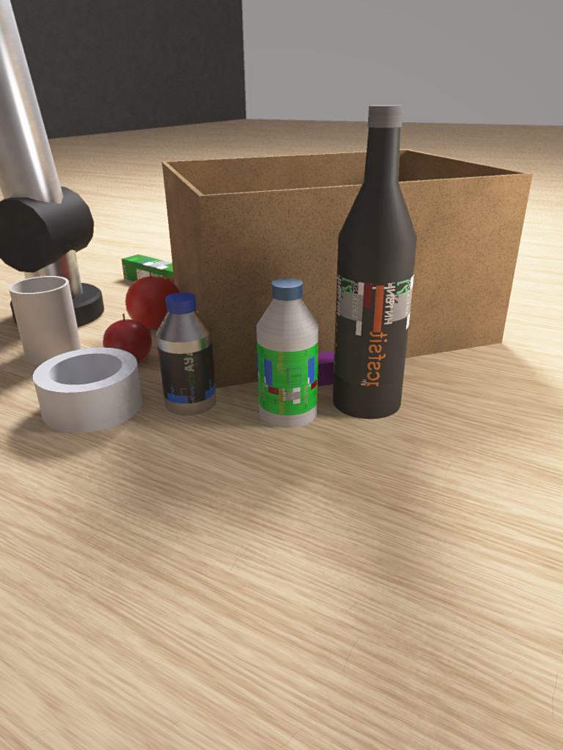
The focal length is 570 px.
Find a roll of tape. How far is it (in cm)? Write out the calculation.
Position in the image: (91, 398)
Edges: (38, 400), (138, 380)
Size in the image = √((138 - 38)² + (400 - 380)²) = 102 px
Actual size ≈ 10.3 cm
Distance = focal length × actual size / size in the image = 570 × 10.3 / 102 = 57.6 cm
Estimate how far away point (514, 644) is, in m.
0.362
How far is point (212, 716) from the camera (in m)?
0.323
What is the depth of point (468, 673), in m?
0.345
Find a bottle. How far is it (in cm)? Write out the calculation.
Position in the image: (374, 280)
Edges: (370, 418), (382, 104)
Size in the image = √((382 - 370)² + (418 - 104)²) = 314 px
Actual size ≈ 30.2 cm
Distance = focal length × actual size / size in the image = 570 × 30.2 / 314 = 54.8 cm
